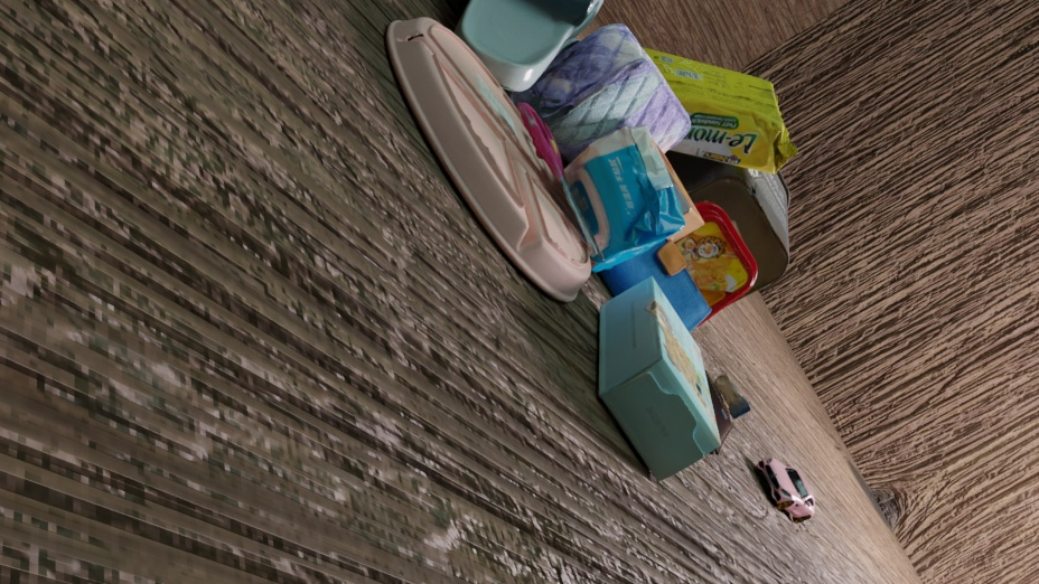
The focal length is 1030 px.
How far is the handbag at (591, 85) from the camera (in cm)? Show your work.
Endpoints: (583, 38), (666, 151)
Real size ~ 14.1 cm
Size in the image = sqrt((666 - 583)**2 + (151 - 38)**2) = 140 px
Depth = focal length * real size / size in the image = 1030 * 14.1 / 140 = 103.7 cm
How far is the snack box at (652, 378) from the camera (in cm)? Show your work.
Endpoints: (605, 303), (705, 456)
Real size ~ 13.0 cm
Size in the image = sqrt((705 - 605)**2 + (456 - 303)**2) = 183 px
Depth = focal length * real size / size in the image = 1030 * 13.0 / 183 = 73.2 cm
